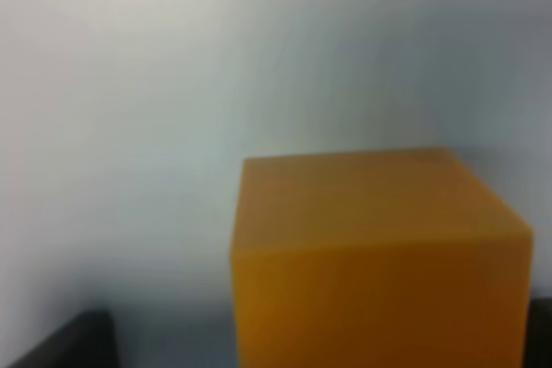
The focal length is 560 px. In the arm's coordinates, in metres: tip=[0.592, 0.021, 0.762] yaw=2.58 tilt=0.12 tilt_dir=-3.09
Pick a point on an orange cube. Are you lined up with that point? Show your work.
Orange cube: at (378, 281)
Spot straight below the gripper: (308, 329)
Offset right in the image ≈ 0.006 m
Offset up in the image ≈ 0.025 m
Image right, in the arm's axes = (cos(yaw), sin(yaw)) = (cos(2.58), sin(2.58)) = (-0.846, 0.533)
Image up, in the arm's axes = (-sin(yaw), cos(yaw)) = (-0.533, -0.846)
Move = offset right × image right + offset up × image up = 0.006 × (-0.846, 0.533) + 0.025 × (-0.533, -0.846) = (-0.018, -0.018) m
Goal = tip + move = (0.592, 0.021) + (-0.018, -0.018) = (0.574, 0.003) m
Length of the move = √((-0.018)² + (-0.018)²) = 0.025 m
Lined up (within 0.02 m)? 0.025 ≥ 0.02, so no
